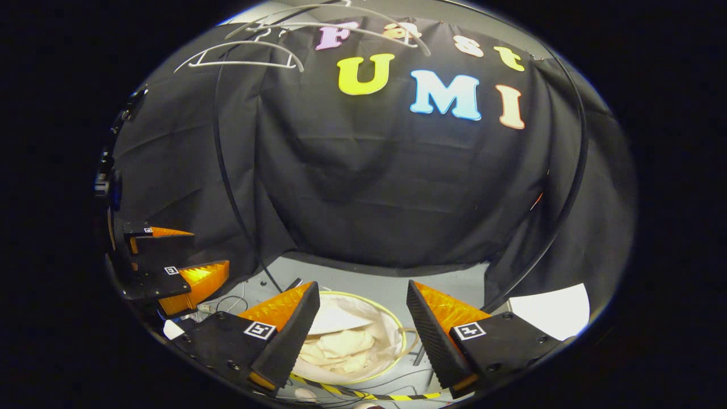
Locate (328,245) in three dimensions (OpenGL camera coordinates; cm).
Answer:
(-21.5, -24.0, -102.7)

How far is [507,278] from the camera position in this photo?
764 millimetres

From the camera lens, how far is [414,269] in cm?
102.1

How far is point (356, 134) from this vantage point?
759 millimetres

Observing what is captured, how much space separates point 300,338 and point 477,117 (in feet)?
3.191

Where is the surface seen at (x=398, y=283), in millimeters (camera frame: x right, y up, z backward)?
(192, -475, -936)

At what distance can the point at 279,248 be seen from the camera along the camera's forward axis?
42.54 inches

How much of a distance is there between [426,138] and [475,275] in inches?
38.35

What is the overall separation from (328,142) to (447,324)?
0.860 metres

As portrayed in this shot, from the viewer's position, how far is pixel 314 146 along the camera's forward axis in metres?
0.808

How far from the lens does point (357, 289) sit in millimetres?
902

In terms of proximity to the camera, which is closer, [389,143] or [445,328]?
[445,328]

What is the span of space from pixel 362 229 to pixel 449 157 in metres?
0.600

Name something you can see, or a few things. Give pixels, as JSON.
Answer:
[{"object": "laundry hamper", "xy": [392, 318]}]

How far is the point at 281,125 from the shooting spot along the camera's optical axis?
30.72 inches

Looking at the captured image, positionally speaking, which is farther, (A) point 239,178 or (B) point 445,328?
(A) point 239,178

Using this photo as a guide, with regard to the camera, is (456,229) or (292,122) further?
(456,229)

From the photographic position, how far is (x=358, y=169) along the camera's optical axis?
0.821 meters
